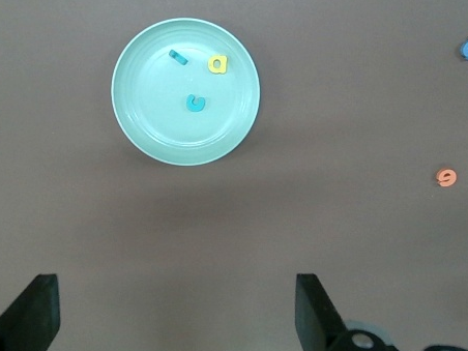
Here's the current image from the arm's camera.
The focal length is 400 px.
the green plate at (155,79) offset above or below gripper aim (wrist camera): 4 in up
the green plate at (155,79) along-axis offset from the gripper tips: 15 in
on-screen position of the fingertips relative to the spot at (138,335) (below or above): above
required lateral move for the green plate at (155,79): left
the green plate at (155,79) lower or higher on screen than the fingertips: higher
